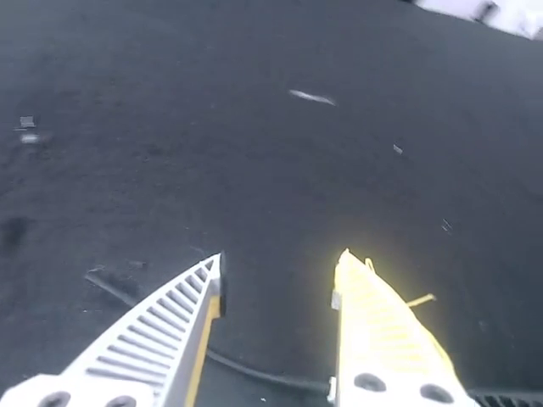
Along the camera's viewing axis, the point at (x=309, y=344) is 19.9 centimetres out.
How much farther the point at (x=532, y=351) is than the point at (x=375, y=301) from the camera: 12.0 centimetres.
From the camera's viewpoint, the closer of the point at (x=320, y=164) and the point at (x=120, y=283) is the point at (x=120, y=283).
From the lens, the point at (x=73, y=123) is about 24.3 centimetres away.
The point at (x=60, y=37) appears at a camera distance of 28.0 centimetres.
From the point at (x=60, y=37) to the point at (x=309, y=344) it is 26.8 centimetres.
